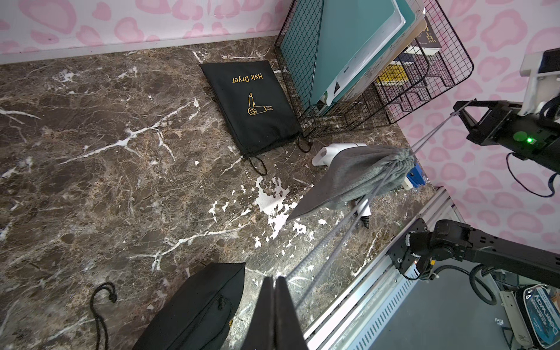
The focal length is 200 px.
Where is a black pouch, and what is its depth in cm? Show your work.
Position in the image: (261, 119)
Endpoints: (232, 62), (274, 147)
Apparent size = sqrt((274 - 232)**2 + (147 - 62)**2) = 95 px
True size ~ 23.7 cm
Distance = focal length * true size / apparent size = 200 * 23.7 / 95 = 49.9 cm
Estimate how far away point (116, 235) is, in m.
0.350
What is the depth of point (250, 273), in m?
0.417
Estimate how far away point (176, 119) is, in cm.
44.6
